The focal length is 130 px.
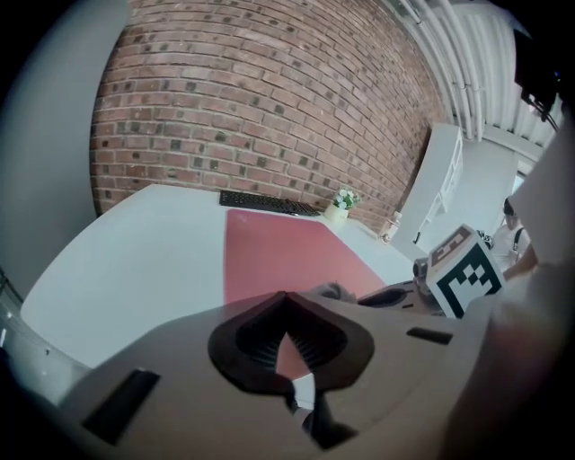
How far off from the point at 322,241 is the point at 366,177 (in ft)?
2.18

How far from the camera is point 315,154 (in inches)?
23.88

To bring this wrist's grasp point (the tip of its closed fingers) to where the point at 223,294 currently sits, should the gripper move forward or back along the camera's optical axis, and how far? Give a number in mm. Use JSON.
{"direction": "forward", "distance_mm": 65}

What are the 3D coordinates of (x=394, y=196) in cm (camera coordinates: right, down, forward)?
(100.4, -28.6, 102.3)

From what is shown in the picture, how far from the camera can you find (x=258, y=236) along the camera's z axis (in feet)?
1.11

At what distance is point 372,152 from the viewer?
70.4cm

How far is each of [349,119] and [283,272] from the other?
79.4 cm

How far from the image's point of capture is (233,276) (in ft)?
0.69

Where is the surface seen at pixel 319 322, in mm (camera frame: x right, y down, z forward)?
(20, 55, 68)

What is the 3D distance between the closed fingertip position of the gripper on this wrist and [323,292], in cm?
8.6

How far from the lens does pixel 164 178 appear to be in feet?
1.40

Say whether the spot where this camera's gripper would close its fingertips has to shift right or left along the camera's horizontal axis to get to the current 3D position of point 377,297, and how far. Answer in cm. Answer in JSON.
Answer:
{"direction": "right", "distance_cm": 13.0}

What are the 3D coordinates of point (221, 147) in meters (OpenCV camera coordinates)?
(-0.251, -0.315, 0.460)

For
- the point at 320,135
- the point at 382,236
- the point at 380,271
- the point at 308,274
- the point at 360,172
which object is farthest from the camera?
the point at 360,172

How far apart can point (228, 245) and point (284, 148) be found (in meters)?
0.49

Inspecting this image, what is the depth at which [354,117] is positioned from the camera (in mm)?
553

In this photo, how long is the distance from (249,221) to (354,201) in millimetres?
533

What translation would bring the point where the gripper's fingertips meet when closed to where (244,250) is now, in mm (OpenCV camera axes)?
(-93, -5, 167)

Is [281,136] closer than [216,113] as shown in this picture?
No

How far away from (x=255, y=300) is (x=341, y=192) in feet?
2.03

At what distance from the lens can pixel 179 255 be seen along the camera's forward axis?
0.660ft

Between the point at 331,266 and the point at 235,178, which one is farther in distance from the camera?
the point at 235,178

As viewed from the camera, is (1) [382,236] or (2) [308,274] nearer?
(2) [308,274]

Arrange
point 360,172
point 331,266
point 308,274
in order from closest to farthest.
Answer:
point 308,274, point 331,266, point 360,172

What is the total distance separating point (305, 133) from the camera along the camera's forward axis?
537mm

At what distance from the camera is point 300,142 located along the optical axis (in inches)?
21.79

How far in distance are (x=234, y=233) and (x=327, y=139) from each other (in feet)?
2.03
